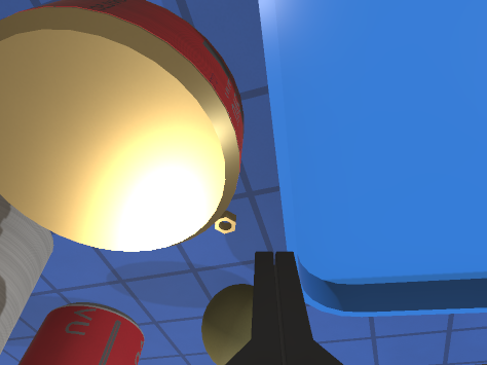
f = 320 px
hand lateral shift for the can at (109, 121): left by 4.8 centimeters
jaw tips to the nut forward along the gripper's pointing direction: 3.0 centimeters
fingertip distance (the ball): 5.1 centimeters
the point at (70, 257) forward offset from the jaw tips along the gripper's pointing direction: 3.5 centimeters
nearer to end effector the point at (32, 2) vs the point at (382, 359): the point at (32, 2)
